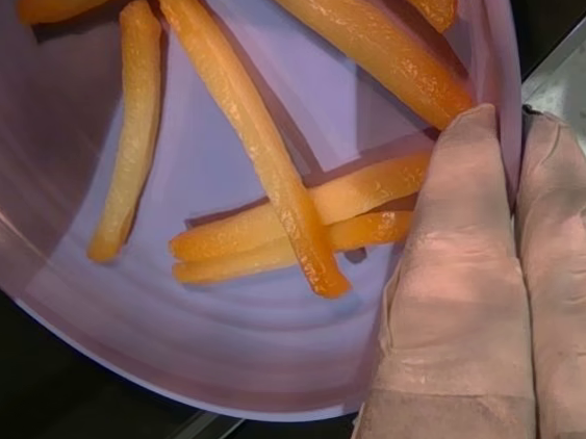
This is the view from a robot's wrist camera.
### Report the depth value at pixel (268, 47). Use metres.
0.170 metres

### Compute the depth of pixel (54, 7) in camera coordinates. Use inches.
7.6 inches

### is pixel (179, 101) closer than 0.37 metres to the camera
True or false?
true

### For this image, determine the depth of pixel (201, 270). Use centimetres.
19.7 centimetres

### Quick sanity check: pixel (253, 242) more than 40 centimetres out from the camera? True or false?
false

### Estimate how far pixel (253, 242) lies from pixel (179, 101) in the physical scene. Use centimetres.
4.5 centimetres

